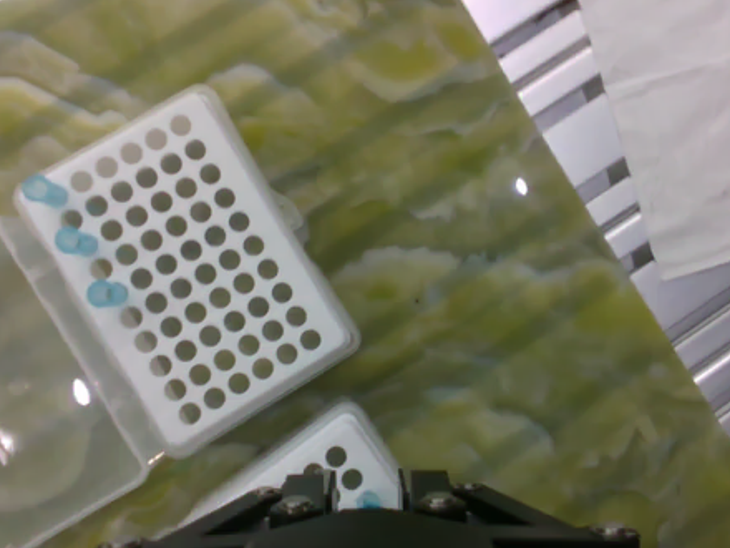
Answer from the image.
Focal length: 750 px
(1) What distance is there between the surface at (x=709, y=122) and the surface at (x=719, y=525) (millimetres)? Just the number.
Solution: 189
(2) Say how far the surface at (x=488, y=220) is from the surface at (x=251, y=58). (in millimetres) Just the number.
Solution: 130
(3) Could you tell me how far apart the surface at (x=691, y=321) and the surface at (x=7, y=411) really are (millimetres)? Just the number.
Solution: 311
(4) distance from camera to the surface at (x=719, y=525) (millimetres)? Just the number.
Solution: 336
(5) depth from camera for the surface at (x=691, y=321)
(in millimetres) Just the number.
Solution: 341
(6) What's the distance to the surface at (x=488, y=220) from the camera position (millimetres)? Just the number.
Solution: 334
